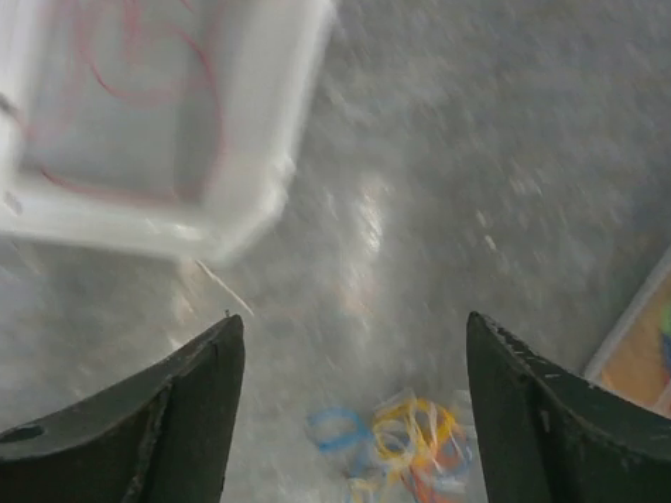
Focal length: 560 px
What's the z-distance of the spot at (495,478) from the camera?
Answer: 11.5 centimetres
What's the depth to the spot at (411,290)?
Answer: 42.3 centimetres
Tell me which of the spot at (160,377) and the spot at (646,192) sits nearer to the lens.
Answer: the spot at (160,377)
